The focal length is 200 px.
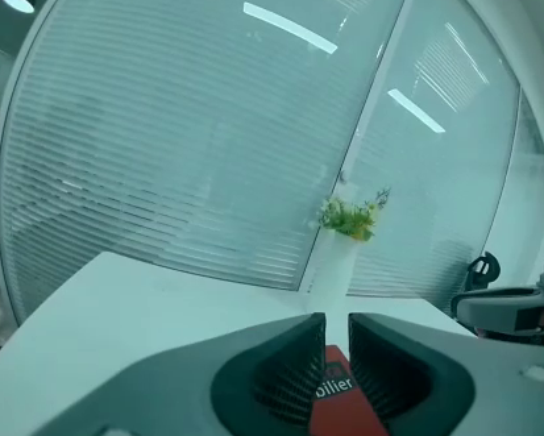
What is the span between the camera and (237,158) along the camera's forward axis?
49.9cm

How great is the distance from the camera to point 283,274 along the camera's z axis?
590mm

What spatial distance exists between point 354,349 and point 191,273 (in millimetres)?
533

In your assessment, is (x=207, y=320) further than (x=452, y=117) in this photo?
No

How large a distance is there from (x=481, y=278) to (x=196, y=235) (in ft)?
4.15

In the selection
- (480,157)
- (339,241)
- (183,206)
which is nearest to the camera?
(339,241)

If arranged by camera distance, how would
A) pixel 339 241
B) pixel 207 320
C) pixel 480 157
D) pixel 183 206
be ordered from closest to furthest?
pixel 207 320
pixel 339 241
pixel 183 206
pixel 480 157

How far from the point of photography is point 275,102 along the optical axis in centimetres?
47.4

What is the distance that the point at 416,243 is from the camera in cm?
64.7

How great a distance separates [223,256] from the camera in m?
0.55

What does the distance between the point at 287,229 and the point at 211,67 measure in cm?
46.5

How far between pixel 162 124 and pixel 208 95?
0.13m

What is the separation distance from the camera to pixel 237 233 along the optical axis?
0.55 meters

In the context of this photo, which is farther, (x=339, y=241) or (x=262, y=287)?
(x=262, y=287)

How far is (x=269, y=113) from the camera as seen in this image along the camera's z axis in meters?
0.48

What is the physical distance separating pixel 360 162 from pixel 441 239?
0.57 m

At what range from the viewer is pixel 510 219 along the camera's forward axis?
728 millimetres

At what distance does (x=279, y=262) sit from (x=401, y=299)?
0.56m

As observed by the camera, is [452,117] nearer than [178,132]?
No

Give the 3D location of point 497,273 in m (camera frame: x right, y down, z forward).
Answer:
(1.208, 0.326, 0.617)

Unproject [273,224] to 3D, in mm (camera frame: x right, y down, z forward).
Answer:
(3, 18, 553)

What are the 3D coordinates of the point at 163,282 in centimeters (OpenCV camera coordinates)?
(-26.0, 14.8, 45.9)

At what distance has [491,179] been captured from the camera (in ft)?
2.05
